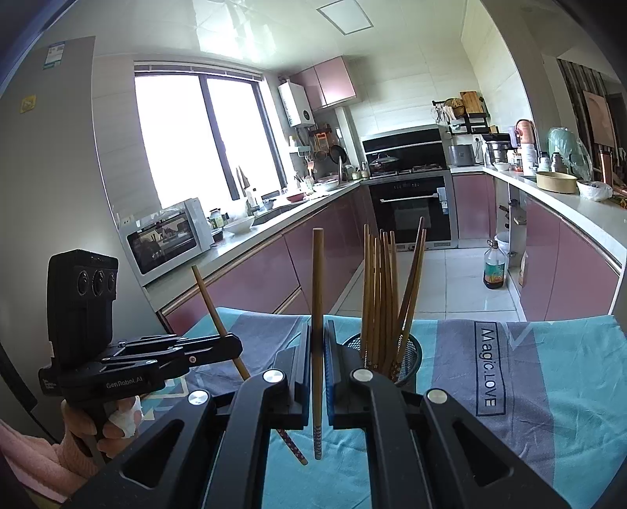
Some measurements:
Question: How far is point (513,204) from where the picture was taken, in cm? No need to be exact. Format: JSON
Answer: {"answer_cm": 109}

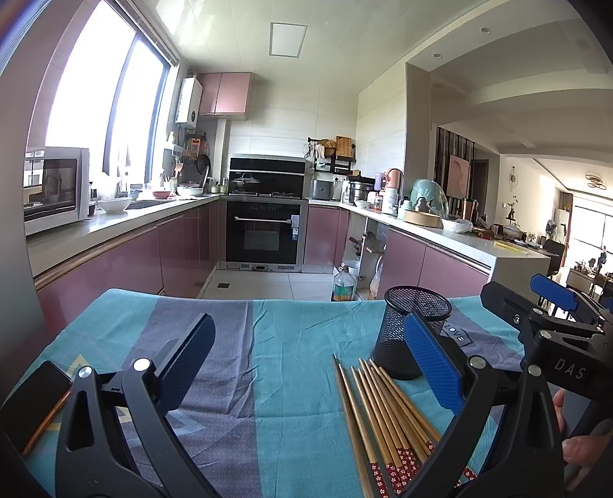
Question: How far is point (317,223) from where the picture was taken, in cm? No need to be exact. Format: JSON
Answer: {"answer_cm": 239}

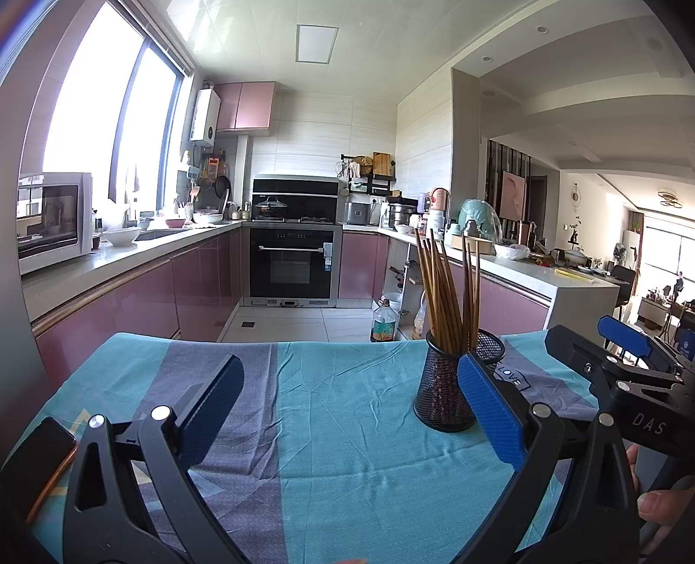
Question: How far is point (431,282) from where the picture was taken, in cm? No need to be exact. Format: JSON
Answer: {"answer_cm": 33}

